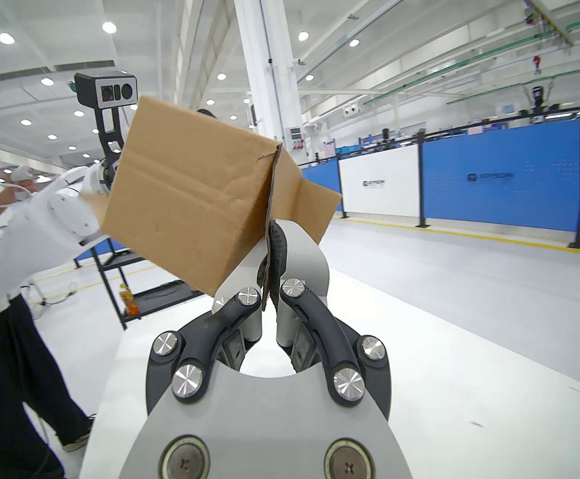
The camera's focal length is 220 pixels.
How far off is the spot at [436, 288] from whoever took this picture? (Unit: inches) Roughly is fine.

It's 61 in away.

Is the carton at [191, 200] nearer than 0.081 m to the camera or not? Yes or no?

No

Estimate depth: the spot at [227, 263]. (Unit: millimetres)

It's roughly 117 mm from the lens.

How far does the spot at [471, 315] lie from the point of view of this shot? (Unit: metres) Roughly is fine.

1.22 m from the camera.

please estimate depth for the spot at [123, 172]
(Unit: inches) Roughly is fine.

The camera is 5 in from the spot at [123, 172].

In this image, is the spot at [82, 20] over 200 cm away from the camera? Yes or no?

Yes

